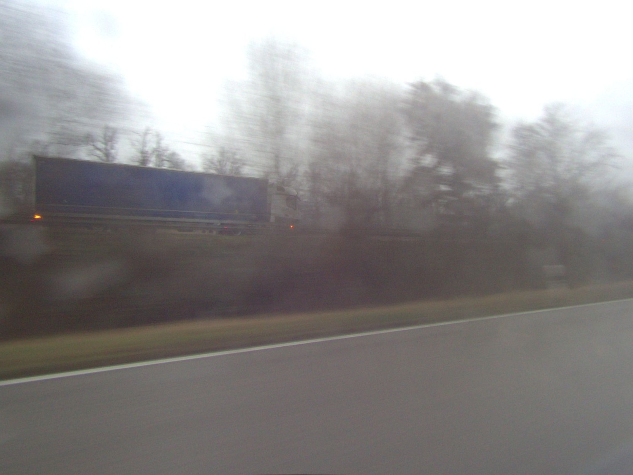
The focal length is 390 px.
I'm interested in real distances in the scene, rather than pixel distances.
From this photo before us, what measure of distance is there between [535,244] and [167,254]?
1772cm

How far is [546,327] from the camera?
269 inches

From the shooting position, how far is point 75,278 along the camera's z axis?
8272 millimetres

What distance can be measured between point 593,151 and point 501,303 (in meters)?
24.1

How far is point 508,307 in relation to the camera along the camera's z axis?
29.0ft

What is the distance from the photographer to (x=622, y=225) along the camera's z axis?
23.8m

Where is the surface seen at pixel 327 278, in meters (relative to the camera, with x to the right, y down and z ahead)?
(0.31, 1.16, 11.50)

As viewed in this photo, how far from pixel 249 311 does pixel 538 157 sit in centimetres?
1956

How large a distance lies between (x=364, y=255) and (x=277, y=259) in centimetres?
296

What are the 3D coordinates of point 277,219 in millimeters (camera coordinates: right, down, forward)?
(-1179, -534, 11728)

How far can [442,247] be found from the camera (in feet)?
53.4

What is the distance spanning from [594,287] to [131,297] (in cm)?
1349

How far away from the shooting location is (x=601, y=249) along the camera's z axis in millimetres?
21587

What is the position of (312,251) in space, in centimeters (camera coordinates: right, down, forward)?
(-12, 41, 1173)

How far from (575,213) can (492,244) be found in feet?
21.6

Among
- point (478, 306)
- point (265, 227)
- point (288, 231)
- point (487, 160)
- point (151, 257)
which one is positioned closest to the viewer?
point (478, 306)

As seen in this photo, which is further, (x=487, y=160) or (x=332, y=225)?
(x=487, y=160)

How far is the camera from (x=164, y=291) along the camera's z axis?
8.99 m

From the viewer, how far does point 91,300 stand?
8313 millimetres

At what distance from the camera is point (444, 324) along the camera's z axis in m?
7.17

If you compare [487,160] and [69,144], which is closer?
[69,144]

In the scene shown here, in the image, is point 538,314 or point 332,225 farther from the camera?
point 332,225

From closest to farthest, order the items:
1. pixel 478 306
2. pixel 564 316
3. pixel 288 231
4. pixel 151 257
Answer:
pixel 564 316
pixel 478 306
pixel 151 257
pixel 288 231
